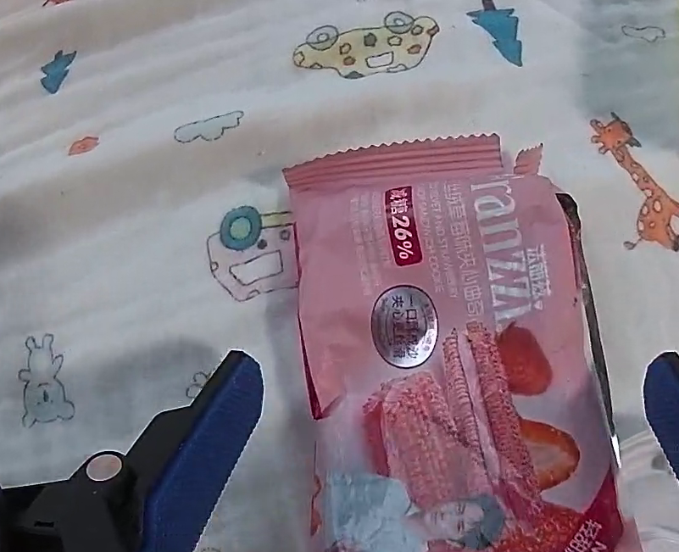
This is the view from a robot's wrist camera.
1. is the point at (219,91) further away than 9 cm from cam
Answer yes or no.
yes
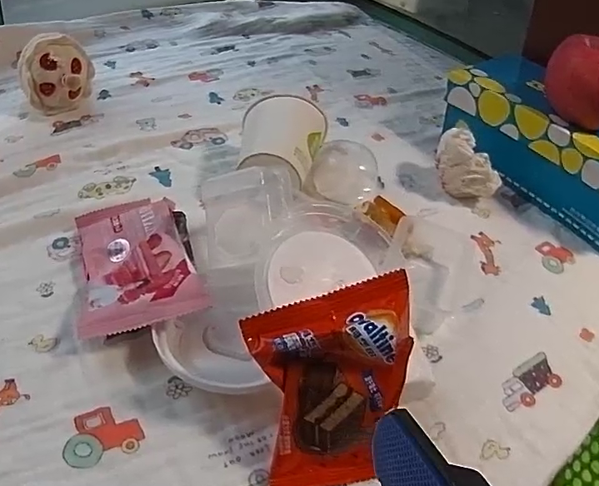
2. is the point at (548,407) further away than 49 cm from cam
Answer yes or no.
no
